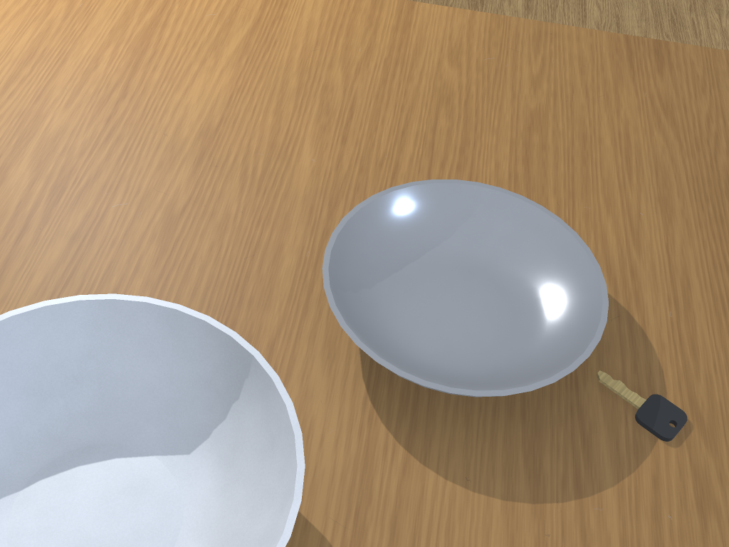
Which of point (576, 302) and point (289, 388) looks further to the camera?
point (576, 302)

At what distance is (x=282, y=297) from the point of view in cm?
46.0

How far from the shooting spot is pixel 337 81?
1.923ft

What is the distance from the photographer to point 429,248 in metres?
0.48

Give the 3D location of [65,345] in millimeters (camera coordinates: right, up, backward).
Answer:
(-131, -32, -392)

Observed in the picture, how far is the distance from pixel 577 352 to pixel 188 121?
0.901ft

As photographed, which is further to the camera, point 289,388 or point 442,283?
point 442,283

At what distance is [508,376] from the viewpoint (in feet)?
1.40

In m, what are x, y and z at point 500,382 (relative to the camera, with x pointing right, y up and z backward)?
(0.064, -0.051, -0.420)

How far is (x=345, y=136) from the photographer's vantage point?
55.0 cm

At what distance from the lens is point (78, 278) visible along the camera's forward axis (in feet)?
1.50

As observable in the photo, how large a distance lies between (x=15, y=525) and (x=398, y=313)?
0.20 meters

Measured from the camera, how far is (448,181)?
48.6 cm

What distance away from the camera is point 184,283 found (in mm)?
460

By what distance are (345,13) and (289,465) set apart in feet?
1.28

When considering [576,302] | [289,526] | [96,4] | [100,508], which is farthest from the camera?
[96,4]

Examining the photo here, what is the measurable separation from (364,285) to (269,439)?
0.12 meters
